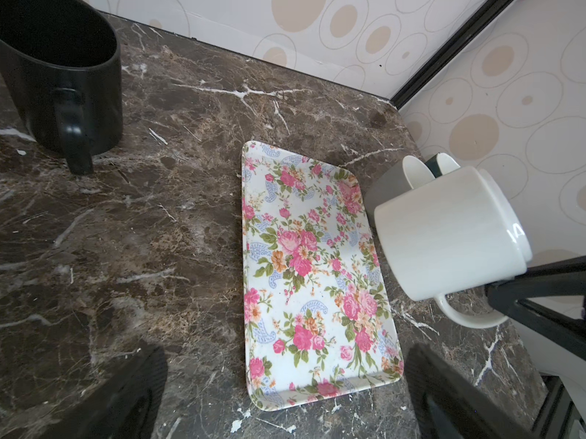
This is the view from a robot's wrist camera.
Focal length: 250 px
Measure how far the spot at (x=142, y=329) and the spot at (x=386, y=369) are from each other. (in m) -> 0.285
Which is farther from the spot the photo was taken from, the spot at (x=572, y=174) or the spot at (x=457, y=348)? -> spot at (x=572, y=174)
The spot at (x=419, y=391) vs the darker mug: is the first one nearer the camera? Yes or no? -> yes
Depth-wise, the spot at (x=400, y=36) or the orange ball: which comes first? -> not found
